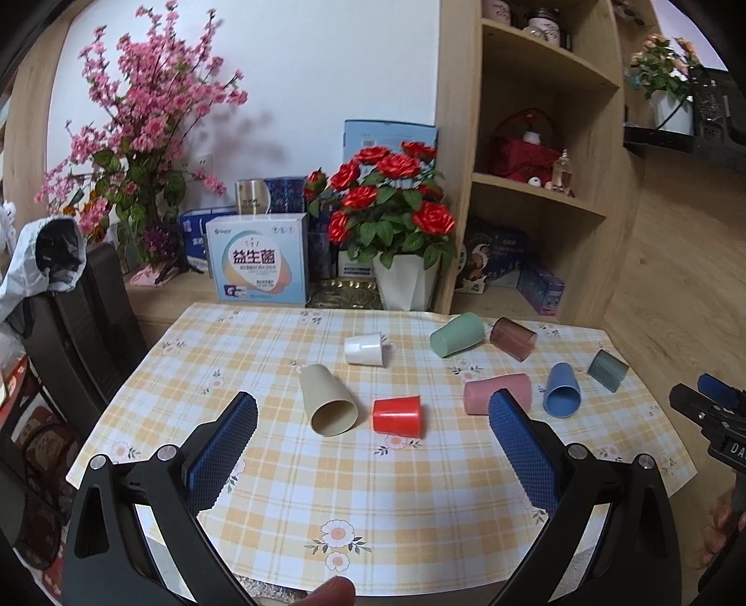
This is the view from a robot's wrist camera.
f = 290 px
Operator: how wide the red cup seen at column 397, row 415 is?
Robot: Around 7 centimetres.
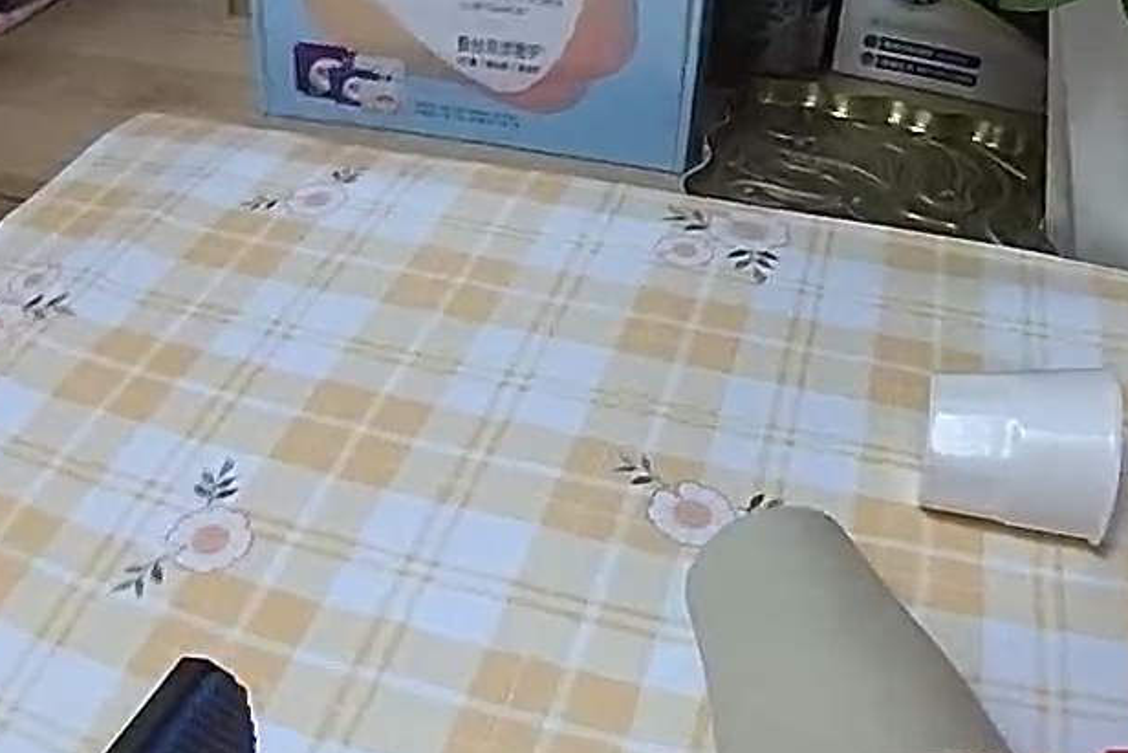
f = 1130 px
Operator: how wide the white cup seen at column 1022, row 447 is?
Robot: Around 7 centimetres.
